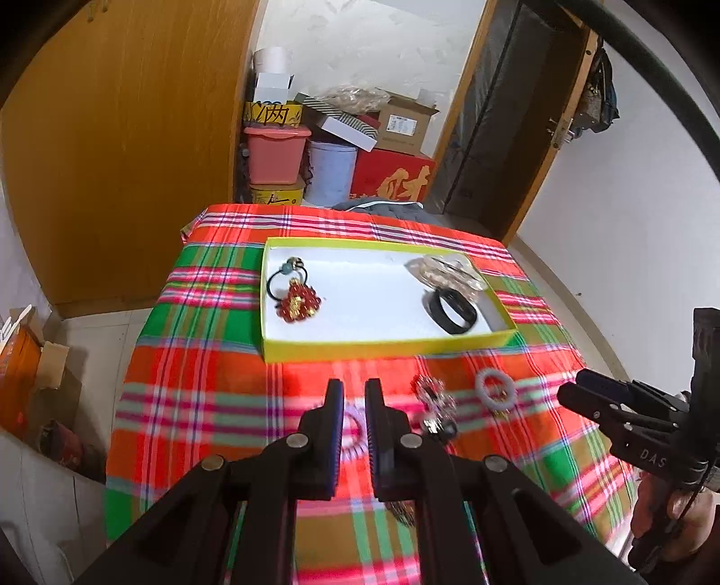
Query: Where along the depth axis is the sparkly trinket at [432, 396], counting from the camera?
[A] 43.1 cm
[B] 23.7 cm
Result: B
Query: Would you say the point at [429, 151] lies more than 70 cm from where the camera is?
[A] No
[B] Yes
Result: B
Query: How long would a straight line from the point at [341, 375] to the sparkly trinket at [432, 396] be?
[A] 8.5 cm
[B] 4.8 cm
Result: A
Query: Which sits in front relative to the camera, the point at [278, 417] or the point at [399, 348]?
[A] the point at [278, 417]
[B] the point at [399, 348]
Result: A
Query: Depth to the point at [341, 375], please.
[A] 46.1 cm
[B] 24.0 cm
[C] 12.5 cm
Result: B
Query: Would the point at [587, 397] be farther from the viewpoint than the point at [247, 375]?
[A] Yes
[B] No
Result: B
